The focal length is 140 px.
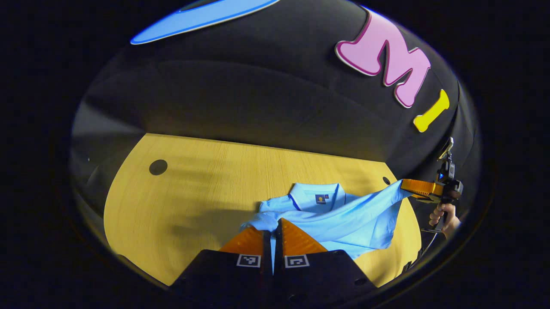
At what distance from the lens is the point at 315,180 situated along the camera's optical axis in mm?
381

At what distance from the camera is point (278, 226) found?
11.5 cm

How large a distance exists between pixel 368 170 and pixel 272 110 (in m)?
0.510

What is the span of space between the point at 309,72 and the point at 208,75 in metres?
0.165

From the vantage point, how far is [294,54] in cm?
15.2

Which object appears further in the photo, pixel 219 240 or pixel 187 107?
pixel 187 107

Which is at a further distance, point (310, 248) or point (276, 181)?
point (276, 181)

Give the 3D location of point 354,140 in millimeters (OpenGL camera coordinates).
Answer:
(240, 62, -385)

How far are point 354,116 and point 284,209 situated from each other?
0.975 ft

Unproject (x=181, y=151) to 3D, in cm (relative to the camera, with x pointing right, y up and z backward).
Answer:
(-25.9, 1.9, -30.6)

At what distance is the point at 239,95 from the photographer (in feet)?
0.716

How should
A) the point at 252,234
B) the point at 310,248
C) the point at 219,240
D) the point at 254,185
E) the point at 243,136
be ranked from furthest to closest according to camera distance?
the point at 243,136 → the point at 254,185 → the point at 219,240 → the point at 252,234 → the point at 310,248

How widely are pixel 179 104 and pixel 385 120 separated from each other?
52.0cm

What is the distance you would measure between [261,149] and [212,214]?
0.820 ft

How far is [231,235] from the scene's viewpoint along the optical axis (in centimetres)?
20.7

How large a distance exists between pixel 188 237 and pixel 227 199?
126 millimetres

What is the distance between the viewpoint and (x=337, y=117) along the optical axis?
0.292 metres

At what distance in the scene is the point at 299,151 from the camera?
1.487 ft

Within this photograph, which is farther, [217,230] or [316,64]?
[217,230]

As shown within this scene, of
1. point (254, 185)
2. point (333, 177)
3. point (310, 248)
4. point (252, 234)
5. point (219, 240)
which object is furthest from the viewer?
point (333, 177)

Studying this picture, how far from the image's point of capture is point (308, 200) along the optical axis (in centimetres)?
31.3

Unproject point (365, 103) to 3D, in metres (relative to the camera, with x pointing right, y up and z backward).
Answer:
(0.198, 0.140, -0.246)

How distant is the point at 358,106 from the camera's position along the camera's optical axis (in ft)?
0.838
